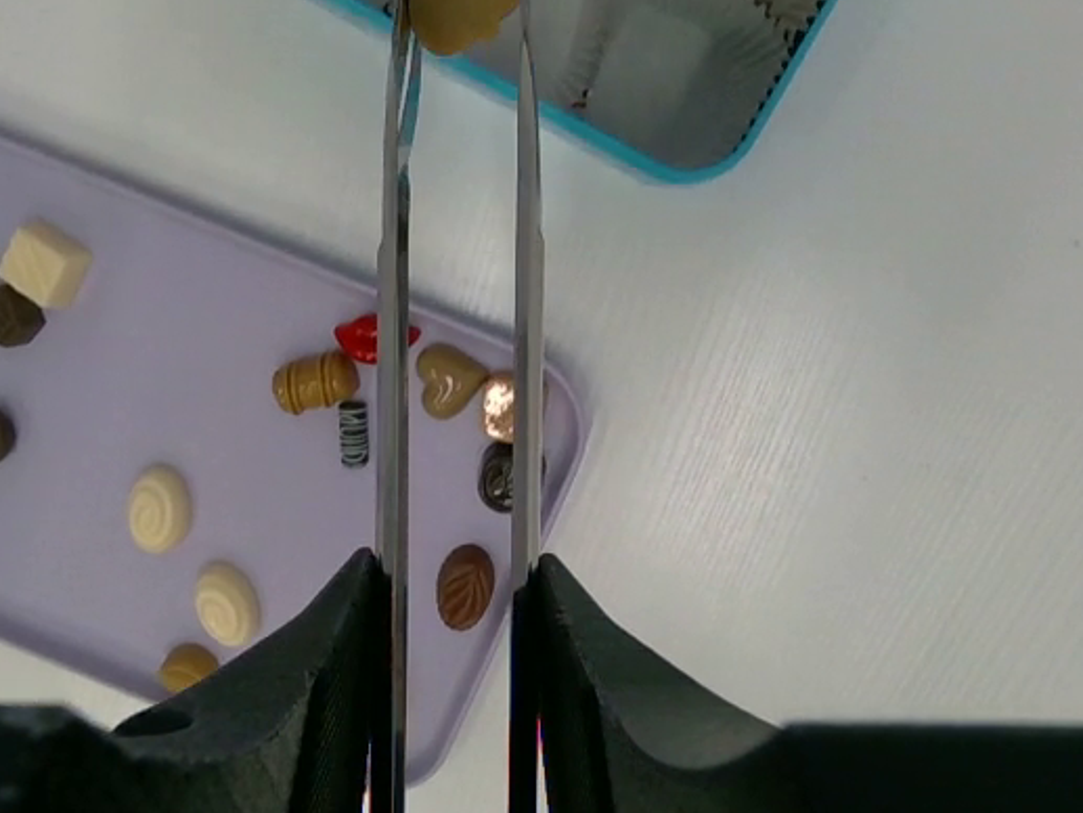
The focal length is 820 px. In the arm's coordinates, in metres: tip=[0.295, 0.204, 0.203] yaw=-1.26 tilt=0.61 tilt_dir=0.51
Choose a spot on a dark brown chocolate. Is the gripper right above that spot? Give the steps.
Dark brown chocolate: at (5, 317)
Going straight down, the gripper lands at: (528, 389)
Gap right in the picture ≈ -0.208 m
Gap up in the picture ≈ 0.026 m
Picture right, in the arm's axes = (cos(yaw), sin(yaw)) = (cos(-1.26), sin(-1.26)) = (0.306, -0.952)
Picture up, in the arm's axes = (-sin(yaw), cos(yaw)) = (0.952, 0.306)
Move = gap right × picture right + gap up × picture up = -0.208 × (0.306, -0.952) + 0.026 × (0.952, 0.306) = (-0.039, 0.206) m
Goal = tip + move = (0.295, 0.204) + (-0.039, 0.206) = (0.256, 0.410) m
Distance to move = √((-0.039)² + 0.206²) = 0.210 m
Lined up (within 0.02 m)? 0.210 ≥ 0.02, so no
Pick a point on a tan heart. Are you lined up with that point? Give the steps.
Tan heart: at (453, 376)
Going straight down, the gripper lands at: (528, 389)
Gap right in the picture ≈ -0.029 m
Gap up in the picture ≈ 0.006 m
Picture right, in the arm's axes = (cos(yaw), sin(yaw)) = (cos(-1.26), sin(-1.26)) = (0.306, -0.952)
Picture up, in the arm's axes = (-sin(yaw), cos(yaw)) = (0.952, 0.306)
Move = gap right × picture right + gap up × picture up = -0.029 × (0.306, -0.952) + 0.006 × (0.952, 0.306) = (-0.003, 0.029) m
Goal = tip + move = (0.295, 0.204) + (-0.003, 0.029) = (0.292, 0.233) m
Distance to move = √((-0.003)² + 0.029²) = 0.029 m
Lined up (within 0.02 m)? 0.029 ≥ 0.02, so no
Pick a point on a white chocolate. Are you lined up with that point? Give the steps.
White chocolate: at (42, 265)
Going straight down, the gripper lands at: (528, 389)
Gap right in the picture ≈ -0.189 m
Gap up in the picture ≈ 0.046 m
Picture right, in the arm's axes = (cos(yaw), sin(yaw)) = (cos(-1.26), sin(-1.26)) = (0.306, -0.952)
Picture up, in the arm's axes = (-sin(yaw), cos(yaw)) = (0.952, 0.306)
Move = gap right × picture right + gap up × picture up = -0.189 × (0.306, -0.952) + 0.046 × (0.952, 0.306) = (-0.014, 0.194) m
Goal = tip + move = (0.295, 0.204) + (-0.014, 0.194) = (0.281, 0.398) m
Distance to move = √((-0.014)² + 0.194²) = 0.195 m
Lined up (within 0.02 m)? 0.195 ≥ 0.02, so no
